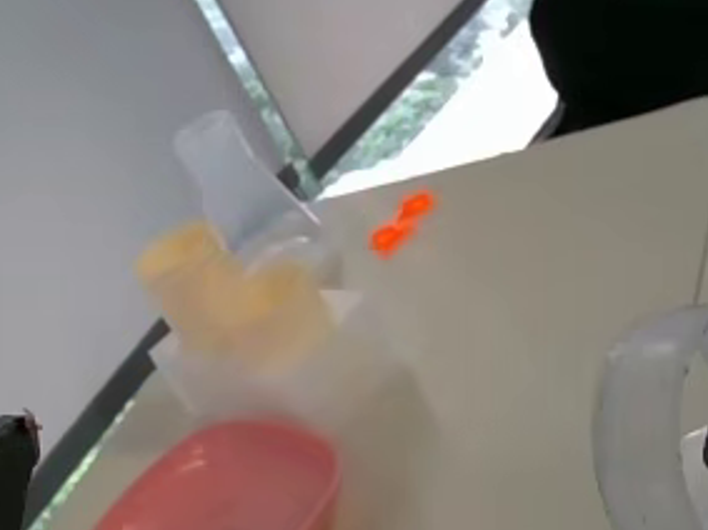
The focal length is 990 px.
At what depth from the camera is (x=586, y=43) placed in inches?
34.58

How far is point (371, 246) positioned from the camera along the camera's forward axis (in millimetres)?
698

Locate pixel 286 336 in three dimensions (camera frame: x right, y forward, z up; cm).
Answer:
(-3.6, 51.6, -3.8)

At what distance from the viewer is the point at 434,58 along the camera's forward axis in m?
1.340

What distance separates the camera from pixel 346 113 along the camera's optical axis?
1.190m

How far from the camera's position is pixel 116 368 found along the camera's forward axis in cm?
85.5

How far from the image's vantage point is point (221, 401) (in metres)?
0.548

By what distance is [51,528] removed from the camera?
59.3cm

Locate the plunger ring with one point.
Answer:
[686, 443]

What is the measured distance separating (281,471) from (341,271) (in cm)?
23.1

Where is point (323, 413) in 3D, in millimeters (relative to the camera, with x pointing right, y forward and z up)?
(-16, 504, -77)

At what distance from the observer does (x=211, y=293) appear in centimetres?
54.5
